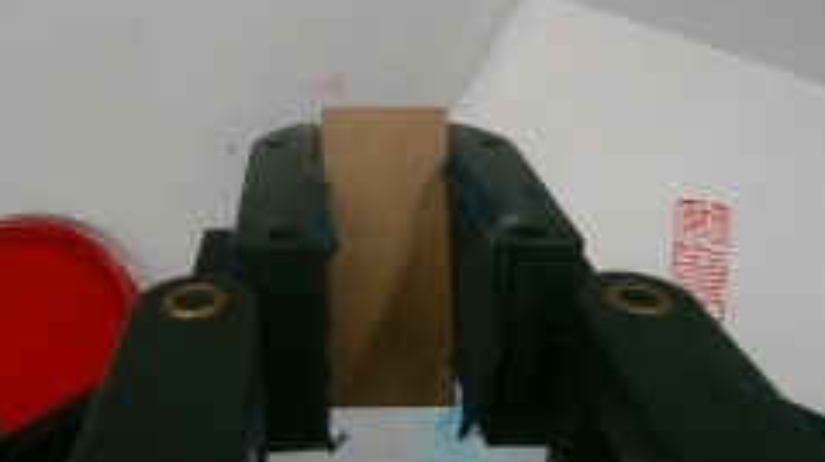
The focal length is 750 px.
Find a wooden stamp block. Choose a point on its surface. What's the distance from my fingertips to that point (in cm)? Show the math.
Where the fingertips would meet: at (371, 206), depth ~ 10.8 cm
Wooden stamp block: at (388, 253), depth ~ 10.0 cm
Ahead = object depth - fingertip depth = 10.0 - 10.8 = -0.8 cm
Right of the fingertips ~ 0.2 cm
Down from the fingertips ~ 0.7 cm
Straight-line distance = sqrt(ahead**2 + right**2 + down**2) = sqrt((-0.8)**2 + 0.2**2 + 0.7**2) = 1.1 cm
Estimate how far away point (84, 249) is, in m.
0.192
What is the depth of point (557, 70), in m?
0.212
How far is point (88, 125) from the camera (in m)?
0.221
